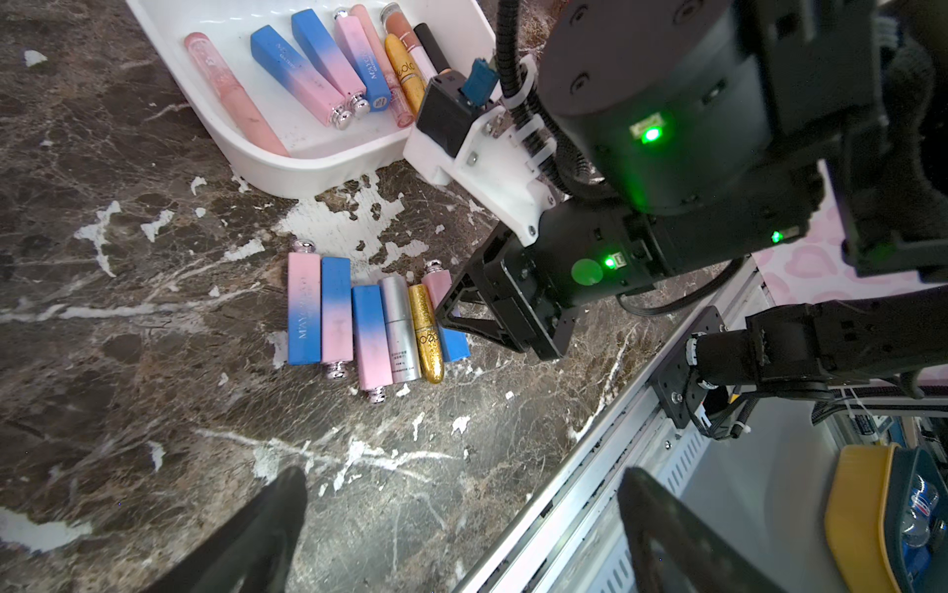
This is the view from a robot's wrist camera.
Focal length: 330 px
Seen from the wrist camera, the storage box located at (309,168) is offset from the fingertips by 8.9 centimeters left.
The depth of the storage box located at (309,168) is 19.3 centimeters.
The up/down offset of the storage box located at (309,168) from the tool axis, in the tool frame, is 6.2 centimeters up.
